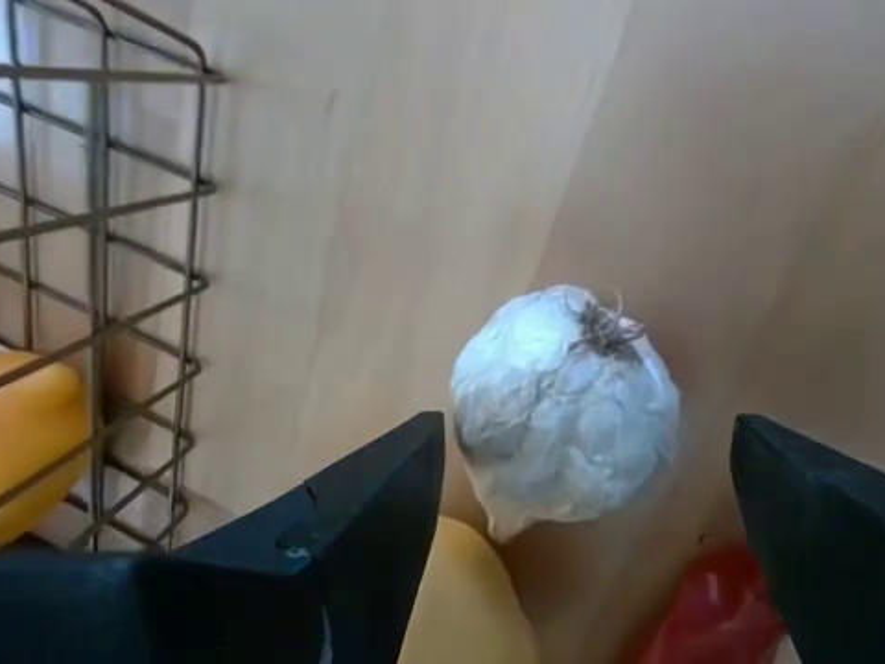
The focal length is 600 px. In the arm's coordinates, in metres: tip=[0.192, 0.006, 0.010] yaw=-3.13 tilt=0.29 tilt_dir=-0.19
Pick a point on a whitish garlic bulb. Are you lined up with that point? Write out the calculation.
Whitish garlic bulb: pixel (563, 412)
Where the gripper would land: (571, 443)
Error right in the picture ≈ -0.002 m
Error up in the picture ≈ 0.006 m
Picture right, in the arm's axes = (cos(yaw), sin(yaw)) = (cos(-3.13), sin(-3.13)) = (-1.000, -0.012)
Picture up, in the arm's axes = (-sin(yaw), cos(yaw)) = (0.012, -1.000)
Move = error right * picture right + error up * picture up = -0.002 * (-1.000, -0.012) + 0.006 * (0.012, -1.000) = (0.002, -0.006) m
Target = tip + move = (0.192, 0.006) + (0.002, -0.006) = (0.194, 0.000) m
Length of the move = sqrt(0.002^2 + (-0.006)^2) = 0.006 m
Lined up (within 0.02 m)? 0.006 < 0.02, so yes
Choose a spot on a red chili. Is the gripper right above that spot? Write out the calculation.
Red chili: pixel (712, 611)
Where the gripper would land: (571, 443)
Error right in the picture ≈ 0.029 m
Error up in the picture ≈ -0.049 m
Picture right, in the arm's axes = (cos(yaw), sin(yaw)) = (cos(-3.13), sin(-3.13)) = (-1.000, -0.012)
Picture up, in the arm's axes = (-sin(yaw), cos(yaw)) = (0.012, -1.000)
Move = error right * picture right + error up * picture up = 0.029 * (-1.000, -0.012) + (-0.049) * (0.012, -1.000) = (-0.030, 0.049) m
Target = tip + move = (0.192, 0.006) + (-0.030, 0.049) = (0.162, 0.055) m
Length of the move = sqrt((-0.030)^2 + 0.049^2) = 0.057 m
Lined up (within 0.02 m)? 0.057 >= 0.02, so no
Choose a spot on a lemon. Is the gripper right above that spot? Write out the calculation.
Lemon: pixel (458, 600)
Where the gripper would land: (571, 443)
Error right in the picture ≈ -0.027 m
Error up in the picture ≈ -0.047 m
Picture right, in the arm's axes = (cos(yaw), sin(yaw)) = (cos(-3.13), sin(-3.13)) = (-1.000, -0.012)
Picture up, in the arm's axes = (-sin(yaw), cos(yaw)) = (0.012, -1.000)
Move = error right * picture right + error up * picture up = -0.027 * (-1.000, -0.012) + (-0.047) * (0.012, -1.000) = (0.026, 0.047) m
Target = tip + move = (0.192, 0.006) + (0.026, 0.047) = (0.218, 0.053) m
Length of the move = sqrt(0.026^2 + 0.047^2) = 0.054 m
Lined up (within 0.02 m)? 0.054 >= 0.02, so no
